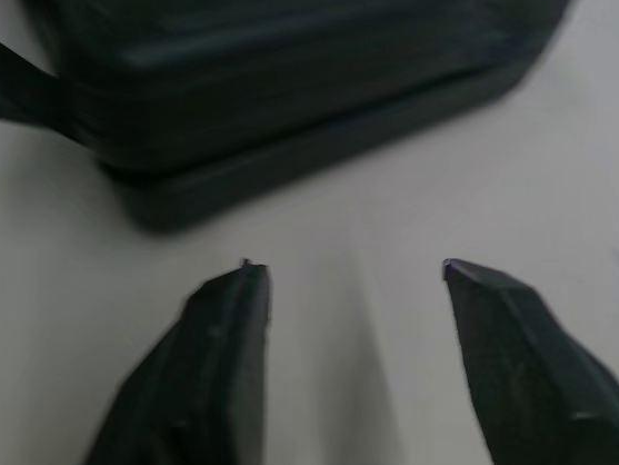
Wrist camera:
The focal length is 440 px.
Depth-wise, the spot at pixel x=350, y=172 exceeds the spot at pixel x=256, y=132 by 2.9 cm.
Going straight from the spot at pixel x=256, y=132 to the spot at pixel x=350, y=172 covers 4.3 cm.
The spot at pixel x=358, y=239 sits 14.1 cm from the camera.
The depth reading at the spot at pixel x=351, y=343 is 12.2 cm.
